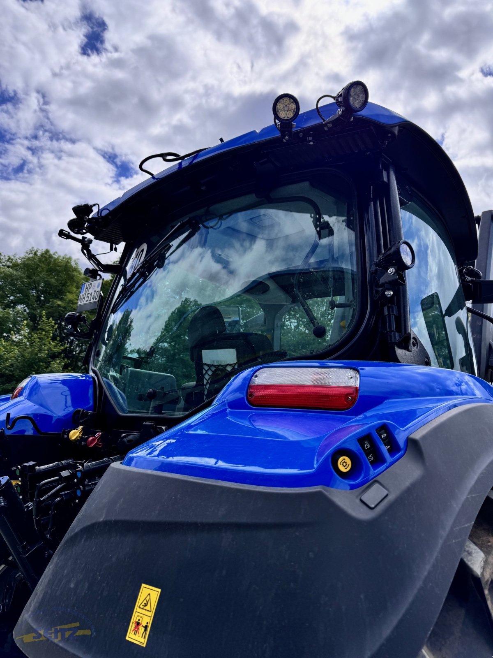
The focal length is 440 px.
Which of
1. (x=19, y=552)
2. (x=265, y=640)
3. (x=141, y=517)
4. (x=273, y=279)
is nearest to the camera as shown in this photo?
(x=265, y=640)

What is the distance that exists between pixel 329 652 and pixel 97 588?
0.53 m

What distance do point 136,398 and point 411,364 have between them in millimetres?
1475

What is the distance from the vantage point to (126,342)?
8.64ft

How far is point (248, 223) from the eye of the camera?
2.30 metres

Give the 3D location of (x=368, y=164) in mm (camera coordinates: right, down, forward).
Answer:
(570, -770, 2070)

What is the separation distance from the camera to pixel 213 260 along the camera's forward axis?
237cm

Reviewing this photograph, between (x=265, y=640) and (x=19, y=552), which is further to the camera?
(x=19, y=552)

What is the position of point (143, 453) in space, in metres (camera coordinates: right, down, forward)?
(-0.28, 0.34, 1.22)

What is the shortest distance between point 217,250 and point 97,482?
1.28m

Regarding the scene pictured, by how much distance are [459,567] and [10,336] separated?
2741 cm

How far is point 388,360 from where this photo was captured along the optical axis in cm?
178

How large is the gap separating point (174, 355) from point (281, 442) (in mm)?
1332

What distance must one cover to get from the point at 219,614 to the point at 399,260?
1.31 metres

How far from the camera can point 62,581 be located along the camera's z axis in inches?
42.8

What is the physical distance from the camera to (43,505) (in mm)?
1878

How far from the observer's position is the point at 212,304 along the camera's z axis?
2.28 m

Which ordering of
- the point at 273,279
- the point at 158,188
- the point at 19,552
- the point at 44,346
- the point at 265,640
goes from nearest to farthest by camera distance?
1. the point at 265,640
2. the point at 19,552
3. the point at 273,279
4. the point at 158,188
5. the point at 44,346

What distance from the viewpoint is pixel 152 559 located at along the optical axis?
0.98 meters

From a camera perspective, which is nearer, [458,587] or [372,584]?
[372,584]

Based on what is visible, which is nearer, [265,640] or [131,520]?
[265,640]

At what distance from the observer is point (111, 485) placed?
1.16 m

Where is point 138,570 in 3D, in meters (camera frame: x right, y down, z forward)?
(-0.24, 0.54, 0.99)
